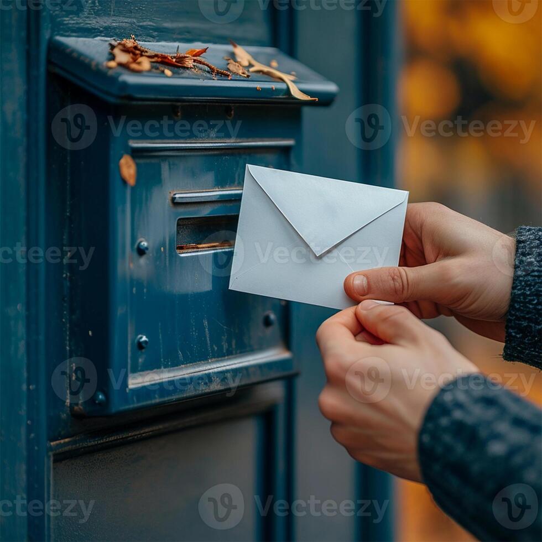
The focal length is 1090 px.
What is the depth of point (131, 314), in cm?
82.1
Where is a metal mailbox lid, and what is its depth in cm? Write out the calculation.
Location: (183, 81)
Edges: (51, 65), (336, 87)
Size in pixels = √((336 − 51)² + (87 − 65)²) = 286 px
Physical size ≈ 21.0 cm
Distance = focal length × physical size ÷ size in pixels = 1090 × 21.0 ÷ 286 = 80.0 cm
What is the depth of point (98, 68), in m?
0.77
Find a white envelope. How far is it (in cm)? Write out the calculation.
Location: (312, 235)
Edges: (234, 246), (404, 222)
Size in pixels = √((404 − 234)² + (246 − 222)²) = 172 px
Physical size ≈ 13.6 cm
Distance = focal length × physical size ÷ size in pixels = 1090 × 13.6 ÷ 172 = 86.2 cm
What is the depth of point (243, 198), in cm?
86.5
